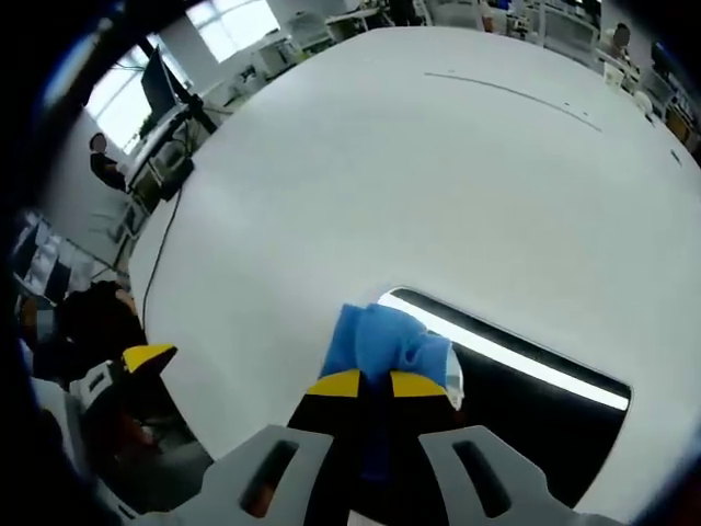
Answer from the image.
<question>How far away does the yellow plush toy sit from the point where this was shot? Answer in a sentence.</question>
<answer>I can't spot any yellow plush toy.</answer>
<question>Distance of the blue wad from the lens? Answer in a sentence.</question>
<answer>The distance between the lens and the blue wad is 10.9 centimetres.</answer>
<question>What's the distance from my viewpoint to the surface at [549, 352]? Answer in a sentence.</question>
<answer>The distance from the camera to the surface at [549, 352] is 10.5 centimetres.</answer>
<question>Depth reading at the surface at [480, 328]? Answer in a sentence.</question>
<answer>The surface at [480, 328] is at a depth of 12.5 centimetres.</answer>
